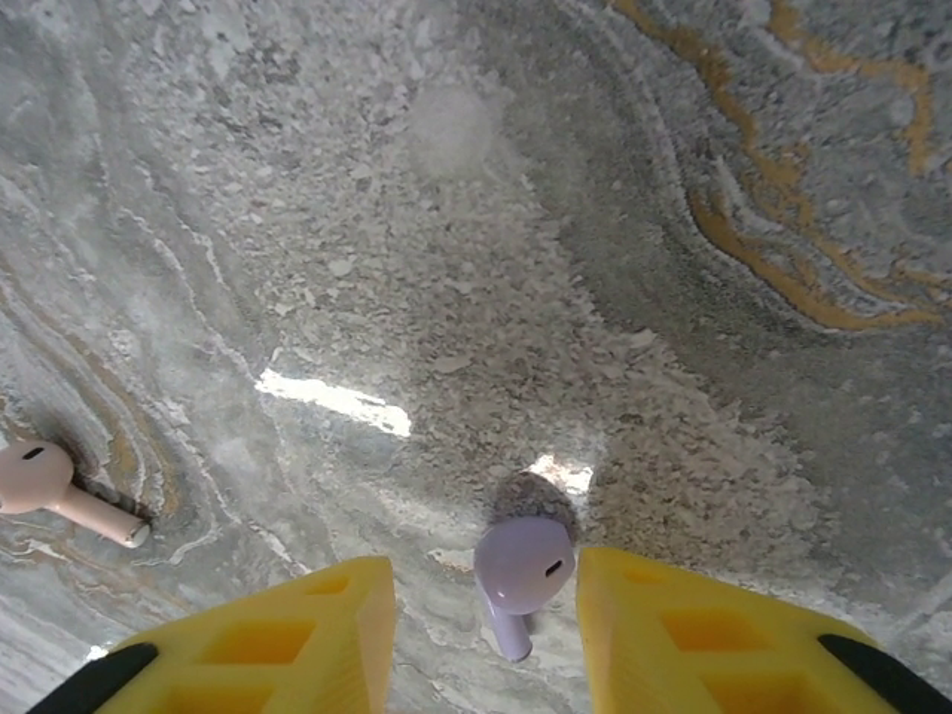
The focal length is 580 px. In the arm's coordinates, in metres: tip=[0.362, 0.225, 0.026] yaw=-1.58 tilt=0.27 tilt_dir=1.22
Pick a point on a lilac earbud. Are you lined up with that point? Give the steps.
Lilac earbud: pixel (524, 557)
Spot straight below the gripper: (488, 566)
Offset right in the picture ≈ 0.006 m
Offset up in the picture ≈ 0.002 m
Picture right, in the arm's axes = (cos(yaw), sin(yaw)) = (cos(-1.58), sin(-1.58)) = (-0.009, -1.000)
Picture up, in the arm's axes = (-sin(yaw), cos(yaw)) = (1.000, -0.009)
Move = offset right × picture right + offset up × picture up = 0.006 × (-0.009, -1.000) + 0.002 × (1.000, -0.009) = (0.002, -0.006) m
Goal = tip + move = (0.362, 0.225) + (0.002, -0.006) = (0.364, 0.219) m
Distance to move = √(0.002² + (-0.006)²) = 0.006 m
Lined up (within 0.02 m)? 0.006 < 0.02, so yes
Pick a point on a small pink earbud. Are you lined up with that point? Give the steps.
Small pink earbud: pixel (34, 467)
Spot straight below the gripper: (488, 566)
Offset right in the picture ≈ -0.093 m
Offset up in the picture ≈ 0.007 m
Picture right, in the arm's axes = (cos(yaw), sin(yaw)) = (cos(-1.58), sin(-1.58)) = (-0.009, -1.000)
Picture up, in the arm's axes = (-sin(yaw), cos(yaw)) = (1.000, -0.009)
Move = offset right × picture right + offset up × picture up = -0.093 × (-0.009, -1.000) + 0.007 × (1.000, -0.009) = (0.008, 0.093) m
Goal = tip + move = (0.362, 0.225) + (0.008, 0.093) = (0.370, 0.318) m
Distance to move = √(0.008² + 0.093²) = 0.093 m
Lined up (within 0.02 m)? 0.093 ≥ 0.02, so no
